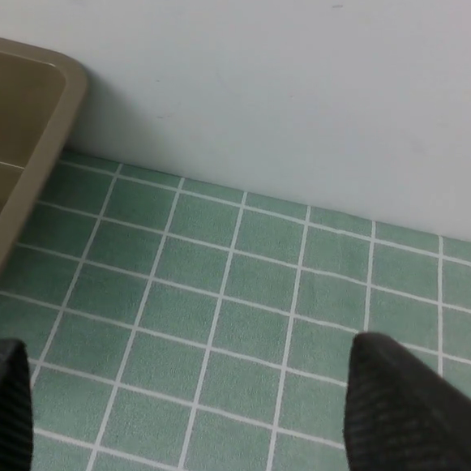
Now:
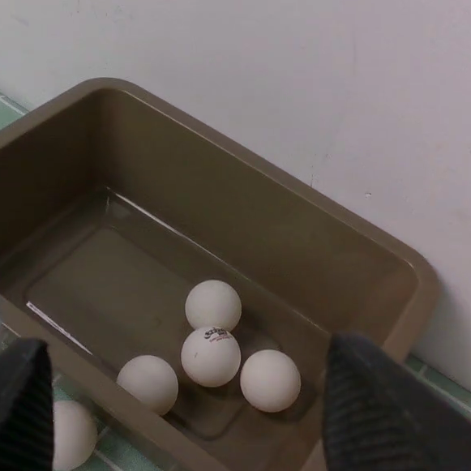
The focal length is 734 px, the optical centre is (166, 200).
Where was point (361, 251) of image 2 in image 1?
[9, 72]
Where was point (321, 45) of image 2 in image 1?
out of view
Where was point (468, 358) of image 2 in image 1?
[152, 142]
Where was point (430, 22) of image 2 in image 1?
out of view
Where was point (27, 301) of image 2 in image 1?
out of view
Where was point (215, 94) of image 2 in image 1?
out of view
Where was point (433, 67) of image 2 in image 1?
out of view
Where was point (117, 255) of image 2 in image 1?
out of view
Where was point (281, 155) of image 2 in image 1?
out of view
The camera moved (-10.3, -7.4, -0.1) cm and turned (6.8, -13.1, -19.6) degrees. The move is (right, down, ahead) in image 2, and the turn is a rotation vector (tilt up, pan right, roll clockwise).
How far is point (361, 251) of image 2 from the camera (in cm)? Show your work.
Same point in image 1: (9, 72)
Lens distortion: small
With the camera's turn undone = (9, 72) rotated by (-6.8, 13.1, 19.6) degrees = (213, 145)
Disparity in x = 213 - 361 = -148 px
Pixels from centre = 213 - 166 = 47 px
Depth = (focal length * move right - pixels from centre * move ahead) / disparity = (734 * (-10.3) - 47 * (-0.1)) / (-148) = (-7560.2 - (-4.7)) / (-148) = -7555.5 / (-148) = 51.1 cm
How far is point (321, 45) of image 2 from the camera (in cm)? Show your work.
Same point in image 1: out of view, so can't triangulate
Estimated depth ≈ 46.8 cm
